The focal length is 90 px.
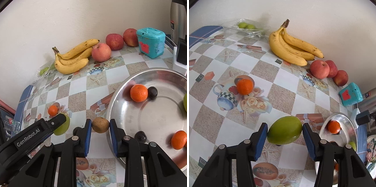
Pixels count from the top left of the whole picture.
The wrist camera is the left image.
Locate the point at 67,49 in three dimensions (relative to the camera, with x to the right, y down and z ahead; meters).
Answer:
(-0.141, -0.232, 0.413)

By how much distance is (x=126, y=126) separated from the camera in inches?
6.51

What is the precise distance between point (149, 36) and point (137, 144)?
0.850ft

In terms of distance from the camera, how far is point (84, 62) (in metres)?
0.318

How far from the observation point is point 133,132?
0.502 feet

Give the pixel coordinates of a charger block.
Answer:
(184, 50)

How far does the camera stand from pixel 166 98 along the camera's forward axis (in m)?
0.152

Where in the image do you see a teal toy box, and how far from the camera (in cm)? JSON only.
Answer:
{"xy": [151, 42], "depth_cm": 18.0}

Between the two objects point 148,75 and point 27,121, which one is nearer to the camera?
point 148,75

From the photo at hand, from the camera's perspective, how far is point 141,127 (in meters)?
0.151

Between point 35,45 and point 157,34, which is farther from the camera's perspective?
point 35,45

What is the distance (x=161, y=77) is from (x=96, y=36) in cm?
33.8

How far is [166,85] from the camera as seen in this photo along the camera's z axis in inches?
6.36

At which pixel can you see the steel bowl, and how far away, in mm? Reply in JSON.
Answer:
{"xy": [157, 71], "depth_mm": 165}

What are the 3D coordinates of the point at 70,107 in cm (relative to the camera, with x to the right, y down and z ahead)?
(-7.0, 4.1, 26.3)

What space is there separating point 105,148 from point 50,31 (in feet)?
1.712

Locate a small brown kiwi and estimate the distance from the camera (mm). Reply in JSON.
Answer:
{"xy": [100, 125], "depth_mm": 110}

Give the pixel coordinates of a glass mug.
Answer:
(11, 125)

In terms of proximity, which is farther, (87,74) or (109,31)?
(109,31)

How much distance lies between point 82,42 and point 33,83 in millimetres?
334

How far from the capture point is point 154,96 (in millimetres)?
159

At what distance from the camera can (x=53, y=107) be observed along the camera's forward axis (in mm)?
262
